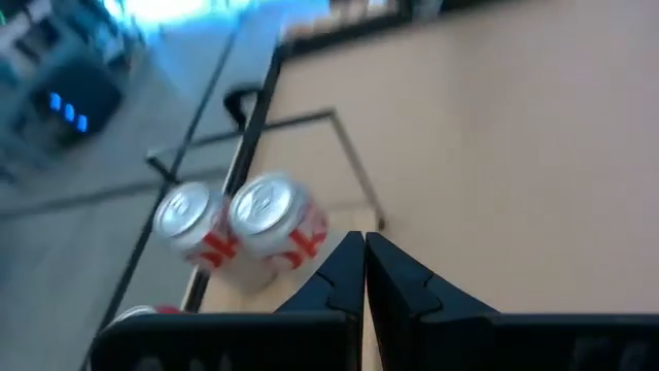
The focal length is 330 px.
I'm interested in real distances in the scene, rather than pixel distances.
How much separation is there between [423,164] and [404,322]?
393 millimetres

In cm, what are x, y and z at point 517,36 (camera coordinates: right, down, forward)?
(28.8, -23.8, 51.3)

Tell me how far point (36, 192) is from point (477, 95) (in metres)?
3.571

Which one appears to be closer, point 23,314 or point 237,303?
point 237,303

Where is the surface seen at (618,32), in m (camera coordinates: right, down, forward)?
(0.387, -0.212, 0.446)

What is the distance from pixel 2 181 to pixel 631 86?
4.199 meters

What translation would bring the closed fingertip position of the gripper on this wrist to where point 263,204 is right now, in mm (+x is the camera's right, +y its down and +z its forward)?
(-61, -8, 137)

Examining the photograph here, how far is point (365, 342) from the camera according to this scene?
29.0 centimetres

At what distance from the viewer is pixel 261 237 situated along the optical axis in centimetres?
23.3

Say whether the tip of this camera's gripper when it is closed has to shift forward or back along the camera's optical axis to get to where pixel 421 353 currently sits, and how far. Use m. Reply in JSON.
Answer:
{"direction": "back", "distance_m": 0.053}

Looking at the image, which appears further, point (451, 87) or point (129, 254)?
point (129, 254)

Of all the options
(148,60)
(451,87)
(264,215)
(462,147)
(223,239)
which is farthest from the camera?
(148,60)

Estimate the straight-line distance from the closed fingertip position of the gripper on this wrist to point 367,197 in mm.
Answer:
333

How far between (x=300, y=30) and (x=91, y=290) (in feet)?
6.671

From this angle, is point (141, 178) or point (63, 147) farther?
point (63, 147)

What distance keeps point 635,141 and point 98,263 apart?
8.242ft

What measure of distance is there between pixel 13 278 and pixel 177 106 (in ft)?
5.437

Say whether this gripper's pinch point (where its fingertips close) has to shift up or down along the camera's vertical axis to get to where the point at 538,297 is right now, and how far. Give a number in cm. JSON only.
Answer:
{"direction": "down", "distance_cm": 8.0}

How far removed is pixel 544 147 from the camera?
38.9 cm

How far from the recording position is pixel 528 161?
38.6 cm

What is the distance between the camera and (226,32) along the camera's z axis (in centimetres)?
318.2

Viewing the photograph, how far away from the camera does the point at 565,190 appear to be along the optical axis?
352 mm

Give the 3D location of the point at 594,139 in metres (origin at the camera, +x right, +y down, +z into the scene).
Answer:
(0.296, -0.056, 0.372)

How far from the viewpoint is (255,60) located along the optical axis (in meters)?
2.624

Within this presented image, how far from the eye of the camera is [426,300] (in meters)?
0.063

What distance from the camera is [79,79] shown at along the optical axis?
287.0cm

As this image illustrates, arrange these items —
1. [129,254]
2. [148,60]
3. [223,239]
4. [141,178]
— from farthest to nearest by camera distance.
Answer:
[148,60] > [141,178] > [129,254] > [223,239]
